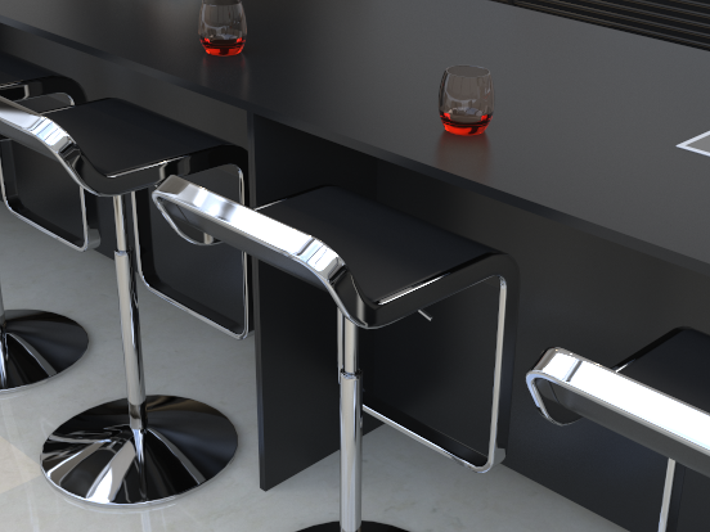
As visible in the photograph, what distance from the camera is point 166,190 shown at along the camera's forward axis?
173 cm

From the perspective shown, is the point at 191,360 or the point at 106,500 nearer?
the point at 106,500

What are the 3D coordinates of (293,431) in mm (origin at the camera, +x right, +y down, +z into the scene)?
(-128, 351, 2454)

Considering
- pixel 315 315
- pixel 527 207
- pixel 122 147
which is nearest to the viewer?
pixel 527 207

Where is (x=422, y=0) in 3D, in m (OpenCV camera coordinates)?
(0.17, -0.67, 2.87)

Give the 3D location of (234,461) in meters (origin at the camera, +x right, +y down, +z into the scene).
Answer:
(-0.26, 0.43, 2.55)

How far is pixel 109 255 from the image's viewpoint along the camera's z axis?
3.27m

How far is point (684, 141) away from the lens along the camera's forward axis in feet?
6.31

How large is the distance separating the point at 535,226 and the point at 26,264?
1860 millimetres

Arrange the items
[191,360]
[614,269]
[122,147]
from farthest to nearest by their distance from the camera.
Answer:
[191,360] → [122,147] → [614,269]

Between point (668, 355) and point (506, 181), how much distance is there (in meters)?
0.40

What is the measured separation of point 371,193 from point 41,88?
786 mm

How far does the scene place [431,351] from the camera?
2427mm

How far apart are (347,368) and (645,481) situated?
63 cm

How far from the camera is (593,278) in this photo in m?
2.05

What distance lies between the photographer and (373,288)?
167 centimetres

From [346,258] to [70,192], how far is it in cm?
176

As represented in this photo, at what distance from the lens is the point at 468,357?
2350 millimetres

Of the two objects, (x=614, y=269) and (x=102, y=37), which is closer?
(x=614, y=269)

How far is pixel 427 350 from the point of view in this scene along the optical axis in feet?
7.99

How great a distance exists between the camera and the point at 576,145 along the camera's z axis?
1.90 m

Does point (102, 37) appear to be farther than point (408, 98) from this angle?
Yes

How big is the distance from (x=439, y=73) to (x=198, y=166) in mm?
510
